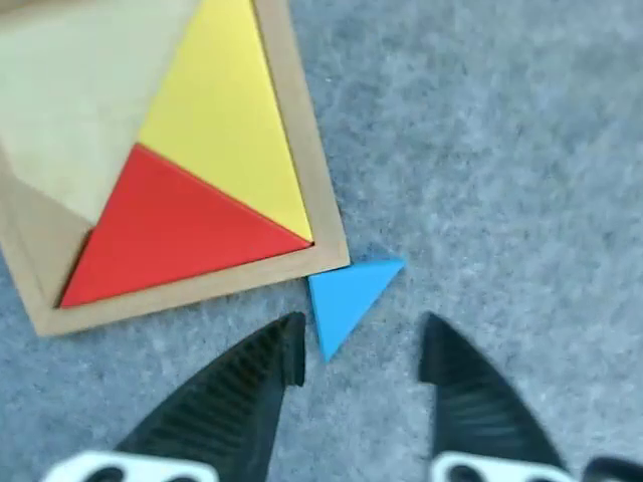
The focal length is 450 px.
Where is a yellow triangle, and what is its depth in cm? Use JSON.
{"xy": [213, 121], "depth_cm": 14.8}
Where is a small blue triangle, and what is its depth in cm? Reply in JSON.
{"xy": [345, 293], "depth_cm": 15.8}
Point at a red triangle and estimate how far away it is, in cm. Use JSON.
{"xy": [168, 226], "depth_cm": 15.4}
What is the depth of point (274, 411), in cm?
10.1
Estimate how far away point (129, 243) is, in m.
0.16
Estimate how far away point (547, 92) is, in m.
0.15
